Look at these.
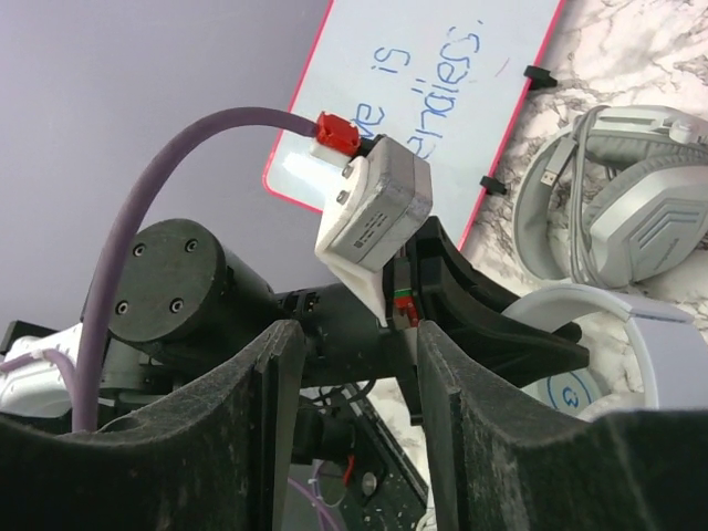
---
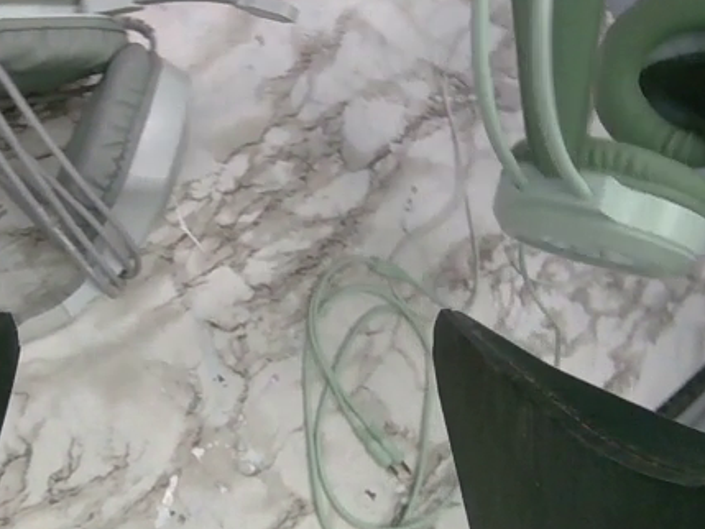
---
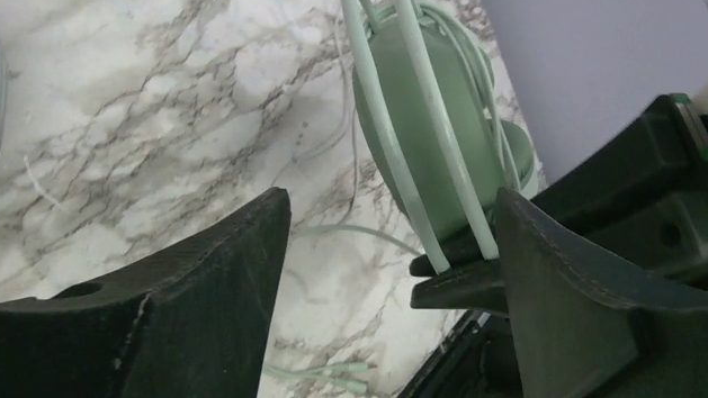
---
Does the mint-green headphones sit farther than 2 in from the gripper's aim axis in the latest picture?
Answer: No.
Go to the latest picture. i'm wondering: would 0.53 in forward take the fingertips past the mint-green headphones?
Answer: No.
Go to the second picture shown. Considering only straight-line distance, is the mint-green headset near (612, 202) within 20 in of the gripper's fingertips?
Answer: Yes.
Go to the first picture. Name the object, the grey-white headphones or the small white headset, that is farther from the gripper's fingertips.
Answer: The grey-white headphones.
